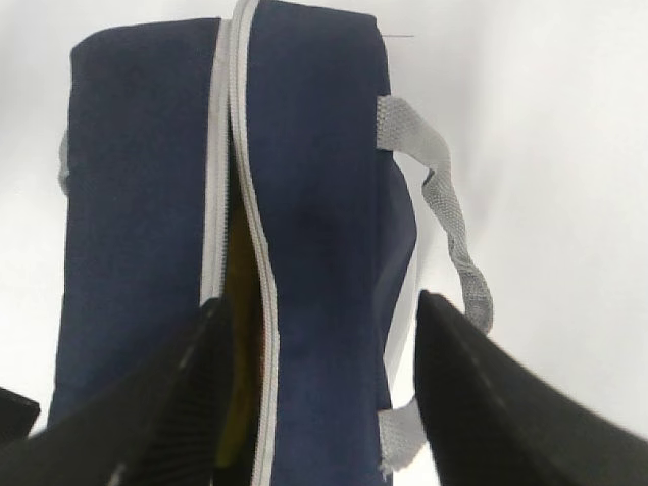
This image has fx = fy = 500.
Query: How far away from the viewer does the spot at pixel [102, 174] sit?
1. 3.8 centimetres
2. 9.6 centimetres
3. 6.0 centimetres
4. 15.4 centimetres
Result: 4
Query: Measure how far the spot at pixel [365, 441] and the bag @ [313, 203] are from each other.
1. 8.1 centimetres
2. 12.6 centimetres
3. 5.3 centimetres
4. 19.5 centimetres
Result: 1
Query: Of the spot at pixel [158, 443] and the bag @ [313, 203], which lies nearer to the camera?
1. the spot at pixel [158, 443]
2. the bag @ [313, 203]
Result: 1
